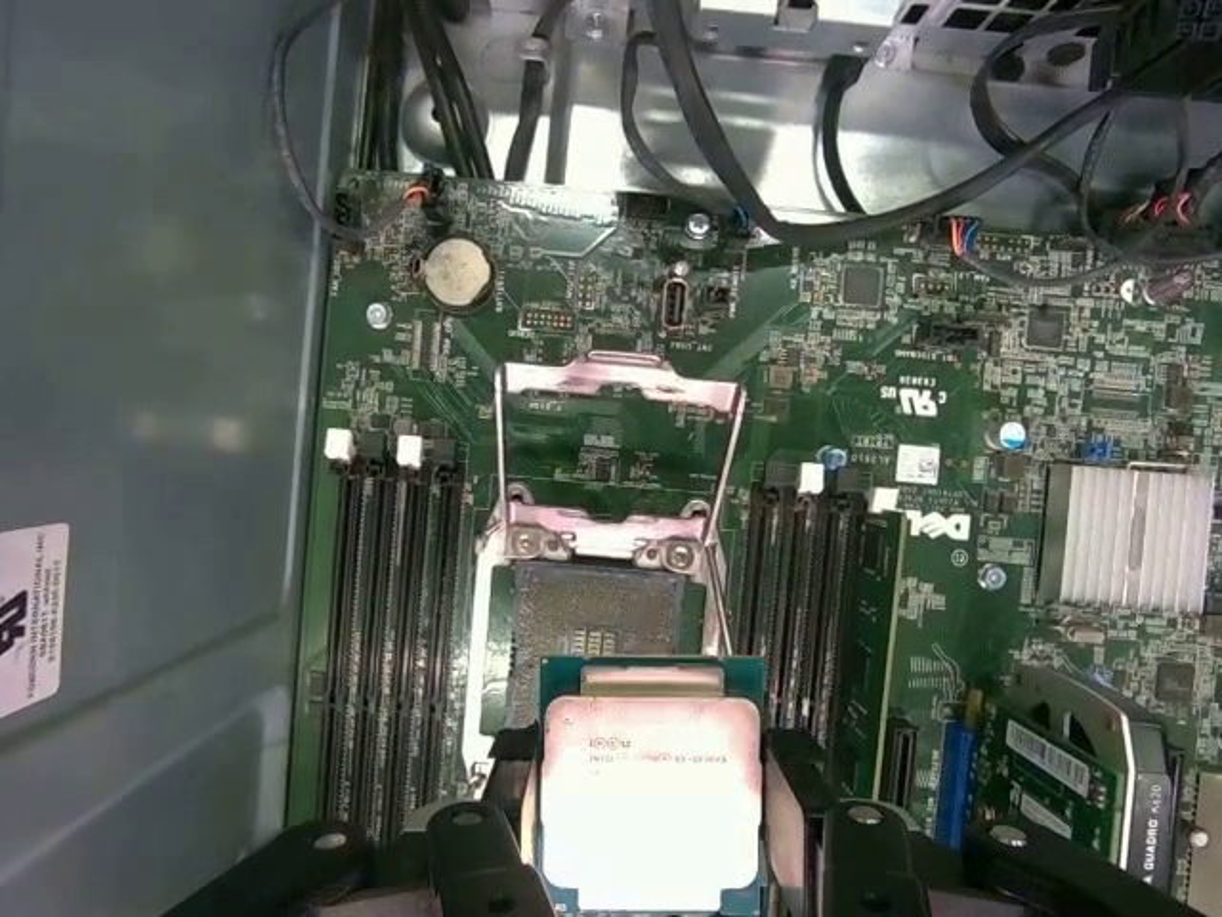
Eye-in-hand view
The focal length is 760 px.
> Before I do anything, I need to know how wide the finned heatsink at (1127, 530) is. (in m) No need to be exact. Tell me briefly.
0.05 metres wide.
